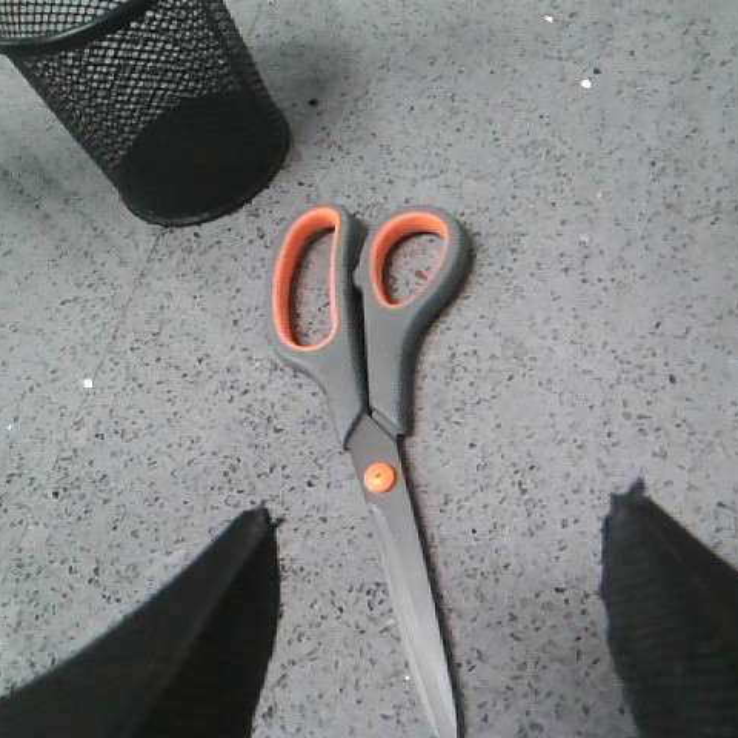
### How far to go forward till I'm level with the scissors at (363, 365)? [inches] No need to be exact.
6 inches from the fingertips.

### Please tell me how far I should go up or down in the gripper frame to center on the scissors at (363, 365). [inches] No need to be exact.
Move the gripper 1 inch down.

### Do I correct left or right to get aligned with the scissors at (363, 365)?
Left, that's it.

